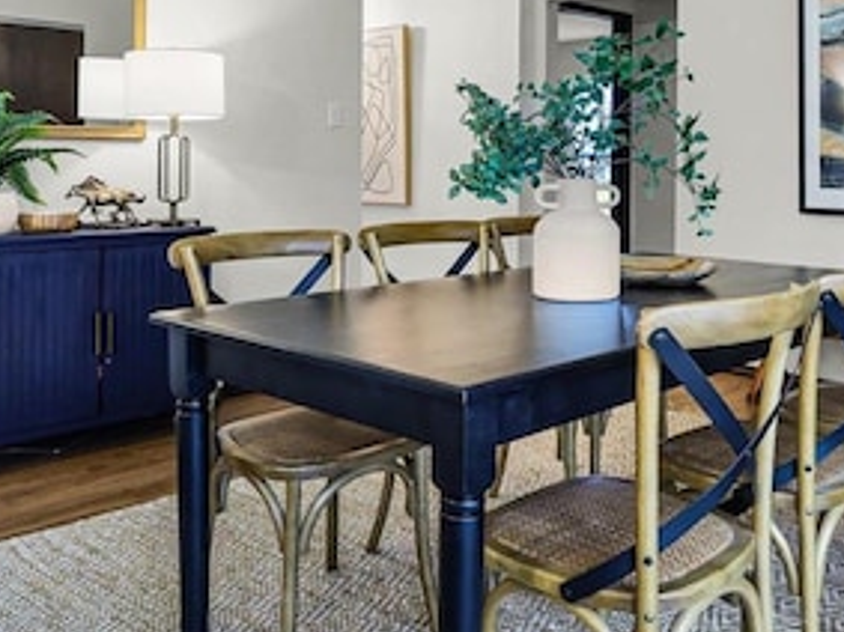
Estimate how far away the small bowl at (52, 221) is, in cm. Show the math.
Edge pixels: (17, 221), (79, 221)
True size ≈ 21.5 cm
Apparent size = 79 - 17 = 62 px
Focal length ≈ 960 px
Distance from the camera = focal length * true size / apparent size = 960 * 21.5 / 62 = 332.9 cm
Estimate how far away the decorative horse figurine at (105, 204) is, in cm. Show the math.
Edge pixels: (65, 198), (144, 198)
True size ≈ 29.4 cm
Apparent size = 144 - 65 = 79 px
Distance from the camera = focal length * true size / apparent size = 960 * 29.4 / 79 = 357.3 cm
